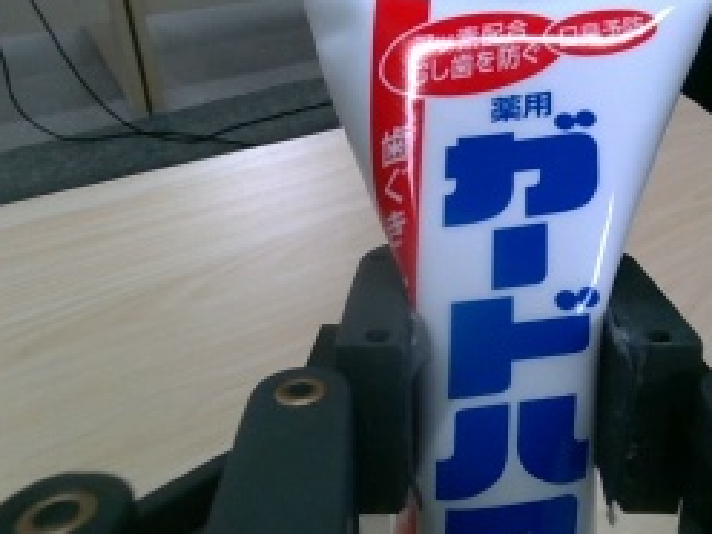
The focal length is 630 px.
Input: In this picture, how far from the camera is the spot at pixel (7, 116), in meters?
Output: Looks like 1.468 m.
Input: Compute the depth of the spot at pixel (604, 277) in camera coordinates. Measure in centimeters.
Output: Its depth is about 8.1 cm.
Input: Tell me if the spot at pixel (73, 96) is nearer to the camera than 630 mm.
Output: no
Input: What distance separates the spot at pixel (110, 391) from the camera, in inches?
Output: Roughly 12.2 in from the viewpoint.
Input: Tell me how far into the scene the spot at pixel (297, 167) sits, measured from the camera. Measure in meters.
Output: That's 0.427 m.
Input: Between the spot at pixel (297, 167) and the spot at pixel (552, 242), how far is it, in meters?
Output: About 0.359 m apart.
